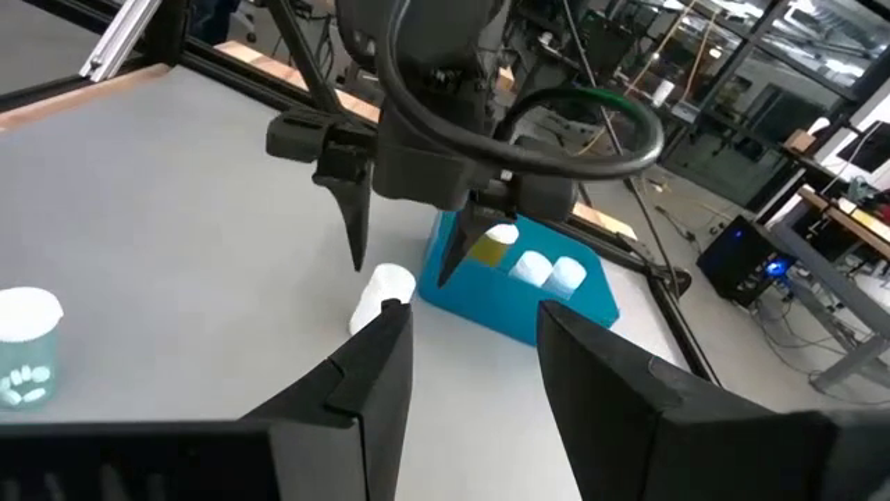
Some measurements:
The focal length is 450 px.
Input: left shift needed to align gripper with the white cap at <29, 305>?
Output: Yes.
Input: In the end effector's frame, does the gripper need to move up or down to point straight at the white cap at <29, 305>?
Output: Down.
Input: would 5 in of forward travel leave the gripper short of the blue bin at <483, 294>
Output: Yes.
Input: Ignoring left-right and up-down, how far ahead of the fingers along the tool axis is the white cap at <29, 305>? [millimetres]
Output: About 92 mm.
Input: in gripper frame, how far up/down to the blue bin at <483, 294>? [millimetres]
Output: Down by 128 mm.
